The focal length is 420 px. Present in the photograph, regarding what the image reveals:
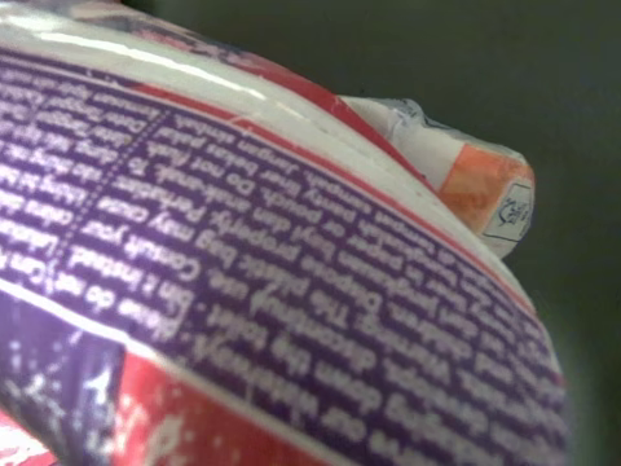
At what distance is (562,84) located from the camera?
4.10 inches

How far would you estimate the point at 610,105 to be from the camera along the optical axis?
0.342 feet

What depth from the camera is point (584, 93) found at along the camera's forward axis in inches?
4.09

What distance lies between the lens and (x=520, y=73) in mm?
104

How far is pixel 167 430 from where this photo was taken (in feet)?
0.147

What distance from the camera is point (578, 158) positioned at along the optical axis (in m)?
0.108

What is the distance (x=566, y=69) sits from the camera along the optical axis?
0.339ft

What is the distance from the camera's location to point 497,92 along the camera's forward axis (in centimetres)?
10.5

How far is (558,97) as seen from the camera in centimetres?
10.5
